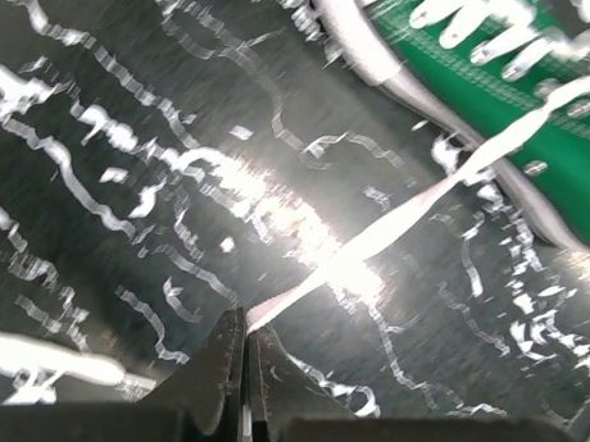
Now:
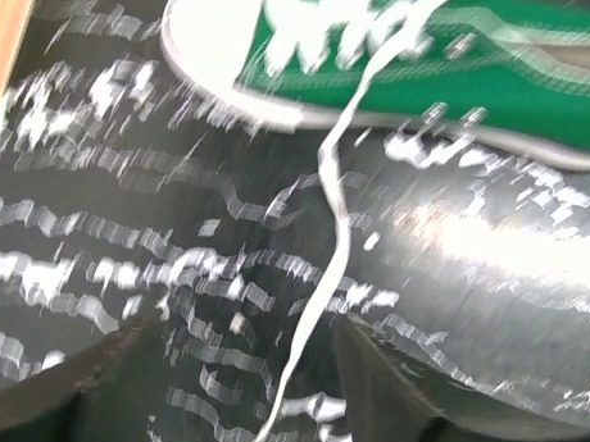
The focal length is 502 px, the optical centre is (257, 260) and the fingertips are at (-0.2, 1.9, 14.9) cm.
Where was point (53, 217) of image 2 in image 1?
[44, 18]
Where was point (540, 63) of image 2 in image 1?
out of view
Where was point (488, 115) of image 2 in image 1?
[543, 172]
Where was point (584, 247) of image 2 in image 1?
[519, 301]
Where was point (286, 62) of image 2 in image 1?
[435, 21]
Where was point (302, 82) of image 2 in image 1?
[431, 48]
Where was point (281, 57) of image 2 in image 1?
[435, 14]
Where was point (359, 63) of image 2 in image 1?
[490, 66]
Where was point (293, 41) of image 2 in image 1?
[455, 7]
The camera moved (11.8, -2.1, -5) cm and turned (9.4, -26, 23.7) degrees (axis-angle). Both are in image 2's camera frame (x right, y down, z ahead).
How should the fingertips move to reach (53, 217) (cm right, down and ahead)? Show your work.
In image 1: (44, 18)
Lens distortion: small
Corrected for the turn = (44, 18) rotated by (-9.4, 26, -23.7) degrees = (232, 177)
Disparity in x = 232 - 53 = 179 px
Pixels from centre = 232 - 257 = -25 px
Depth = (focal length * move right - pixels from centre * move ahead) / disparity = (502 * 11.8 - (-25) * (-5)) / 179 = (5923.6 - 125) / 179 = 5798.6 / 179 = 32.4 cm
Right of the camera = (x - centre x) * depth / focal length = (53 - 257) * 32.4 / 502 = -13.2 cm
Down from the camera = (y - centre y) * depth / focal length = (217 - 260) * 32.4 / 502 = -2.8 cm
Offset = (right, down, depth) - fingertips = (-13.2, -2.8, 32.4) - (-0.2, 1.9, 14.9) = (-13.0, -4.7, 17.5) cm
Would closing now pinch that exact spot? no
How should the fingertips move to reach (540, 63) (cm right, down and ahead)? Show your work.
In image 1: out of view, so can't triangulate
Depth ≈ 21.1 cm
Right of the camera ≈ 12.1 cm
Down from the camera ≈ -8.4 cm
Offset = (right, down, depth) - fingertips = (12.1, -8.4, 21.1) - (-0.2, 1.9, 14.9) = (12.3, -10.3, 6.2) cm
Would closing now pinch that exact spot? no
